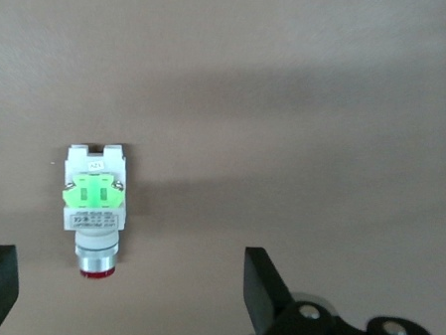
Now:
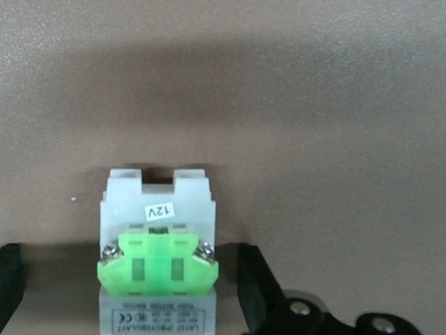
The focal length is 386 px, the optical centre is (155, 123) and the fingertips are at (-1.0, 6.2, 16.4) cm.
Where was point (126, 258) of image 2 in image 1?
[77, 188]
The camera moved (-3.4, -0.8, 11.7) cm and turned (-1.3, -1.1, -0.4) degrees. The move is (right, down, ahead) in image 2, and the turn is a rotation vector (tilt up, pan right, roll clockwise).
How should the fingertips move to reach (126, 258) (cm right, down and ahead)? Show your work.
In image 1: (77, 188)
Lens distortion: small
Corrected for the turn = (77, 188) rotated by (1.3, 1.1, 0.4) degrees = (85, 178)
Shift in y = 178 − 258 = -80 px
Pixels from centre = 178 − 123 = 55 px
Depth = (focal length × move down − pixels from centre × move ahead) / shift = (386 × (-0.8) − 55 × 11.7) / (-80) = (-308.8 − 643.5) / (-80) = -952.3 / (-80) = 11.9 cm
Right of the camera = (x − centre x) × depth / focal length = (126 − 155) × 11.9 / 386 = -0.9 cm
Down from the camera = (y − centre y) × depth / focal length = (258 − 123) × 11.9 / 386 = 4.2 cm
From the fingertips = (right, down, depth) − fingertips = (-0.9, 4.2, 11.9) − (-1.0, 6.2, 16.4) = (0.1, -2.0, -4.5) cm
Between the fingers? no
